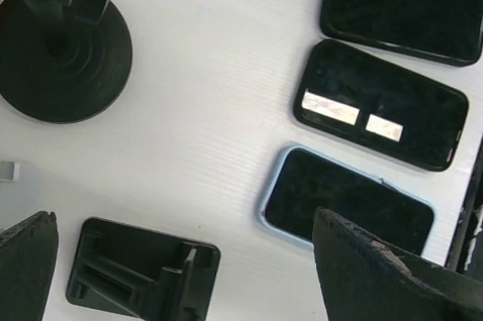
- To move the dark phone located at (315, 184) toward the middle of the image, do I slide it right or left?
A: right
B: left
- B
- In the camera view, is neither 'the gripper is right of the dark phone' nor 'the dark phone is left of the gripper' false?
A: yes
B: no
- B
